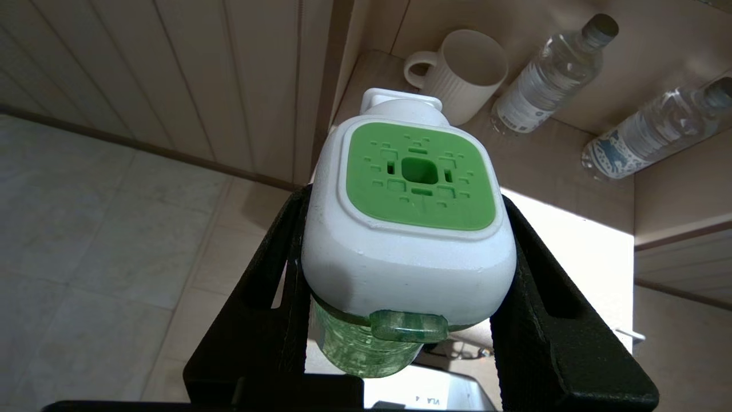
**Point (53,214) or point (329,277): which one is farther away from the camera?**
point (53,214)

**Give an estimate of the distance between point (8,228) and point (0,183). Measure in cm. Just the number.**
14.2

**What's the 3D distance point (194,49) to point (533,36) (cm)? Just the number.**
58.3

